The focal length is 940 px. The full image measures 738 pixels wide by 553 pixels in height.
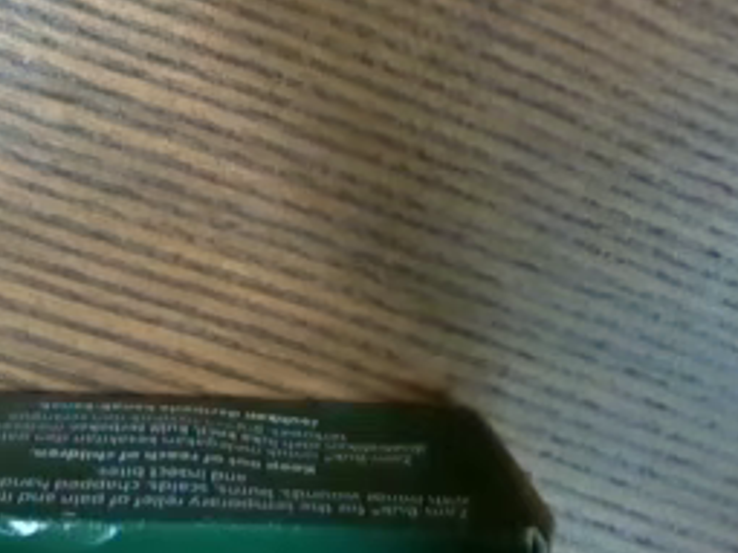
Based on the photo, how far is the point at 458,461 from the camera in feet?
0.308

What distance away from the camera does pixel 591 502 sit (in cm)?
11.8

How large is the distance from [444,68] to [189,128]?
0.026m

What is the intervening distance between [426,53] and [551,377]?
0.040 metres

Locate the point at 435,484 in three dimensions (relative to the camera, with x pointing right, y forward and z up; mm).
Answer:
(6, 88, -19)

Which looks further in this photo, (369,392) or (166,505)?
(369,392)

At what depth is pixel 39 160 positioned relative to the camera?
0.094m

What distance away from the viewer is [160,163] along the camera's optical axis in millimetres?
96

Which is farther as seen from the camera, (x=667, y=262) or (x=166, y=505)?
(x=667, y=262)

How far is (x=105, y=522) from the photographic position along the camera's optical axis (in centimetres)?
7.7

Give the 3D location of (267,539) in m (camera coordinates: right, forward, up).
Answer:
(-0.009, 0.079, -0.022)

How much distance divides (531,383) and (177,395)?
4.0cm

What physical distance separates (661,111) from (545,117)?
0.012m

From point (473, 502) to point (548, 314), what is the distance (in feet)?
0.098

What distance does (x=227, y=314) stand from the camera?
10.3 centimetres

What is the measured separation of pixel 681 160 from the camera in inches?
4.15

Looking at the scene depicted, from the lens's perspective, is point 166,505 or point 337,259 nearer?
point 166,505

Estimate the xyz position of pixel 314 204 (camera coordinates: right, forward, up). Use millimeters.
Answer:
(-6, 100, 8)

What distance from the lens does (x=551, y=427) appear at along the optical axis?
4.48 inches

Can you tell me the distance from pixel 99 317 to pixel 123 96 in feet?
0.079

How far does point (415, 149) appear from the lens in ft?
0.328
